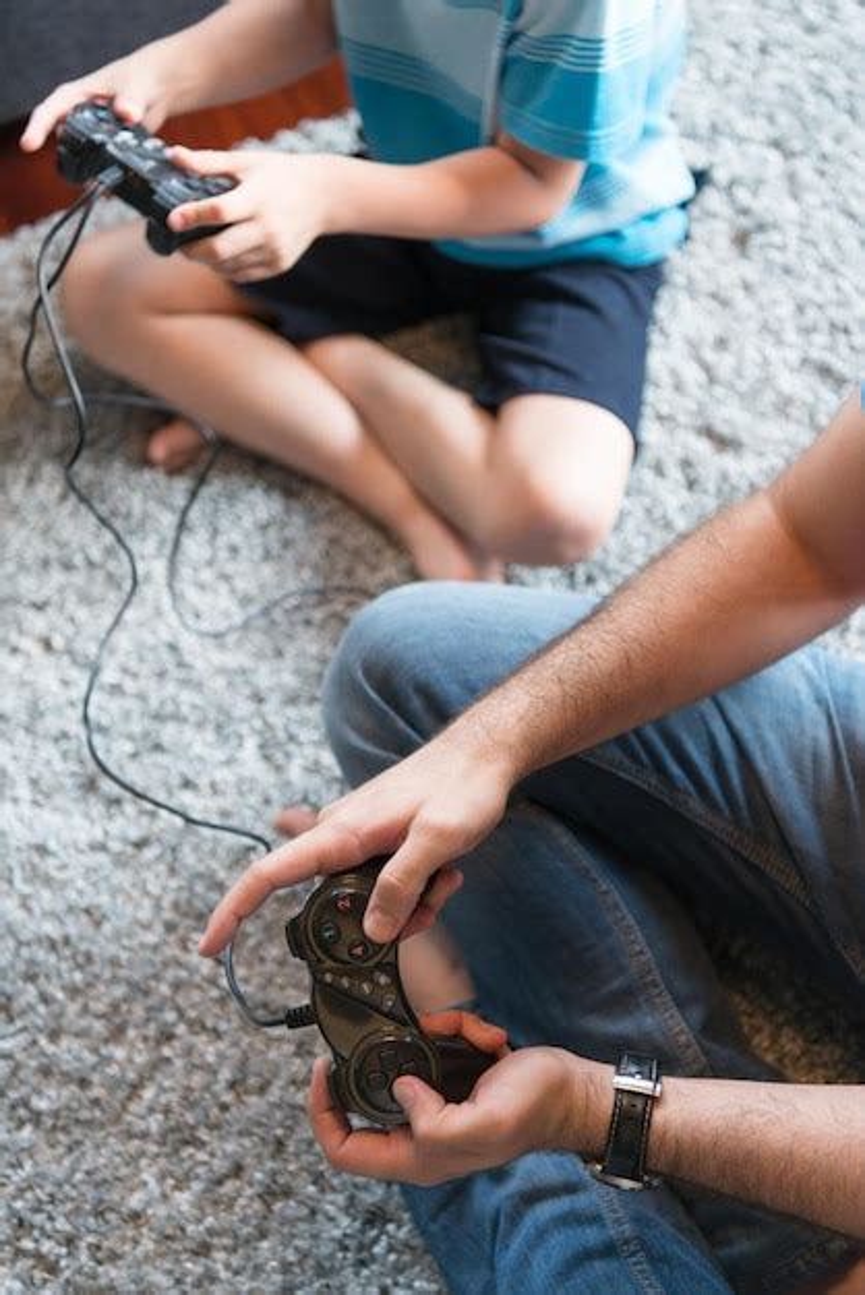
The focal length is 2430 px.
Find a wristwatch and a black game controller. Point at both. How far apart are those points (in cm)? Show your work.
Wristwatch: at (630, 1124), depth ≈ 132.1 cm
Black game controller: at (371, 1006), depth ≈ 133.5 cm
Offset in the image plane ≈ 15.4 cm
Depth offset = 133.5 - 132.1 = 1.4 cm
Total distance = √(offset in the image plane² + depth offset²) = √(15.4² + 1.4²) = 15.5 cm
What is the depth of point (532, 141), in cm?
158.2
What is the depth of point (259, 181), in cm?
156.6
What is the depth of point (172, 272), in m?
1.758
